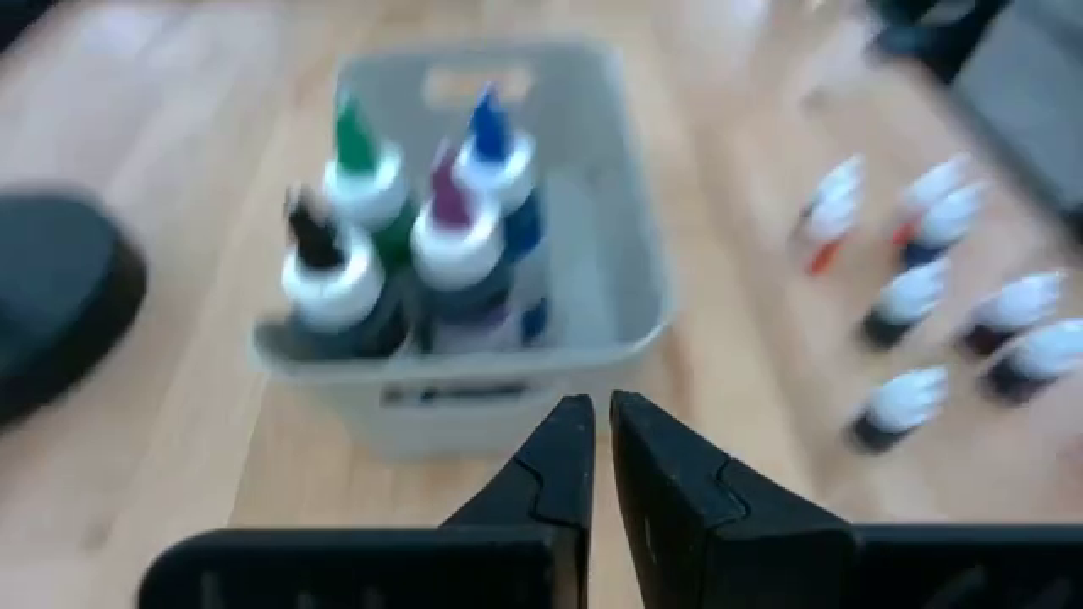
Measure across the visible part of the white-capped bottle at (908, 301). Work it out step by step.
Physical size ~ 2.0 cm
Endpoints: (892, 283), (923, 318)
Size in pixels = sqrt((923 - 892)**2 + (318 - 283)**2) = 47 px
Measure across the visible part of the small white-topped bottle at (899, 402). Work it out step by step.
Physical size ~ 1.9 cm
Endpoints: (887, 384), (916, 427)
Size in pixels = sqrt((916 - 887)**2 + (427 - 384)**2) = 52 px
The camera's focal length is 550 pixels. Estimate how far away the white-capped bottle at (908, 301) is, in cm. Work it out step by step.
Depth = focal length * physical size / size in pixels = 550 * 2.0 / 47 = 23.4 cm
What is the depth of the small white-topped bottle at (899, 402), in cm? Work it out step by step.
Depth = focal length * physical size / size in pixels = 550 * 1.9 / 52 = 20.1 cm
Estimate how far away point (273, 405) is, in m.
0.247
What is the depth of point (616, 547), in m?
0.208
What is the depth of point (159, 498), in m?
0.222
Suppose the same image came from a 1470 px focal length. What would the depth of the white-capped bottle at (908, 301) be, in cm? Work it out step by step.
Depth = focal length * physical size / size in pixels = 1470 * 2.0 / 47 = 62.6 cm
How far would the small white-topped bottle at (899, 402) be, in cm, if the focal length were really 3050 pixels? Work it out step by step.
Depth = focal length * physical size / size in pixels = 3050 * 1.9 / 52 = 111.4 cm
